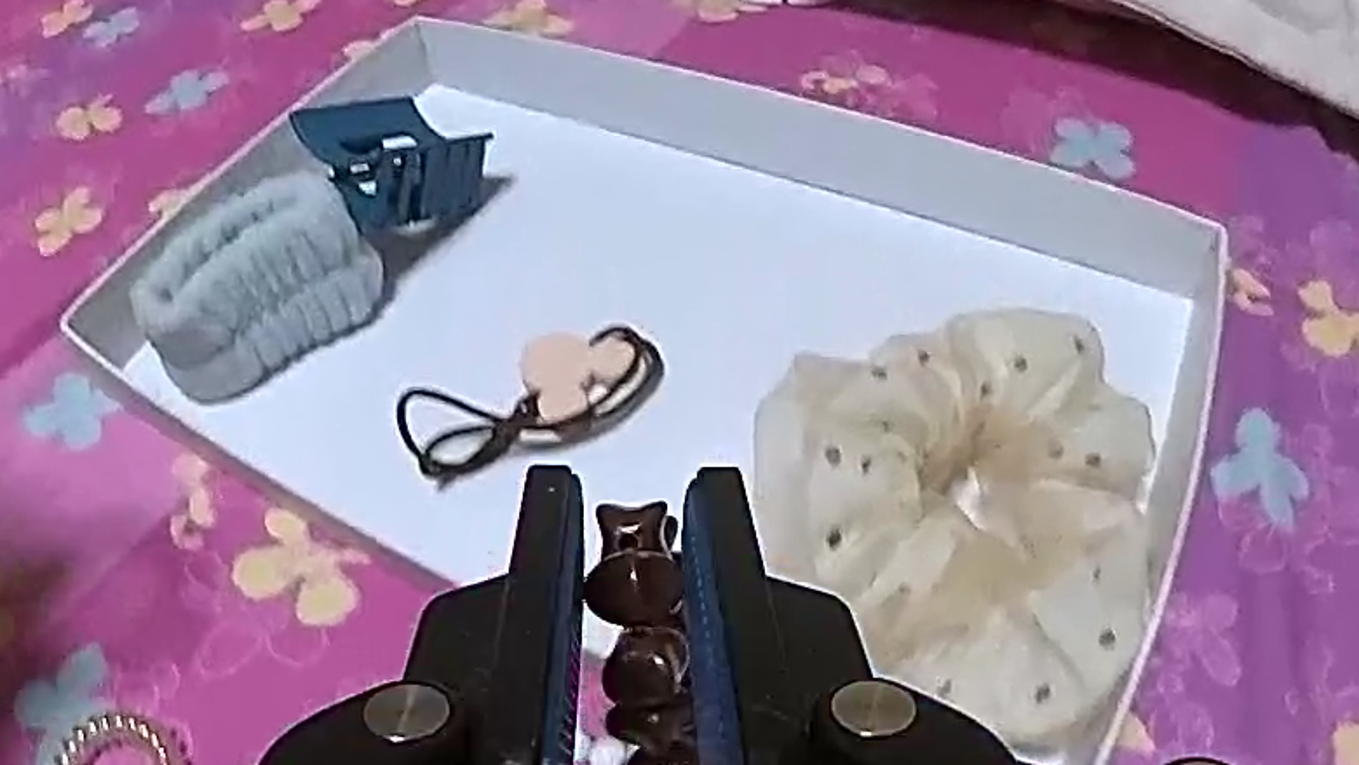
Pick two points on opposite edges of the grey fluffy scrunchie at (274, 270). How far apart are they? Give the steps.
True span ≈ 5.7 cm
Opposite edges: (210, 209), (297, 358)
Span in the image = sqrt((297 - 210)^2 + (358 - 209)^2) = 173 px
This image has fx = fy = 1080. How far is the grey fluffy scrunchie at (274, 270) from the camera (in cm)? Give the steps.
Distance = focal length * true span / span in the image = 1080 * 5.7 / 173 = 35.6 cm
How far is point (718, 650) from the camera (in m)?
0.09
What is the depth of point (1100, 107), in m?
0.42
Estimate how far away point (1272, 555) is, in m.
0.25
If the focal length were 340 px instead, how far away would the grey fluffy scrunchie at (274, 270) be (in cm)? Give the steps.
Distance = focal length * true span / span in the image = 340 * 5.7 / 173 = 11.2 cm
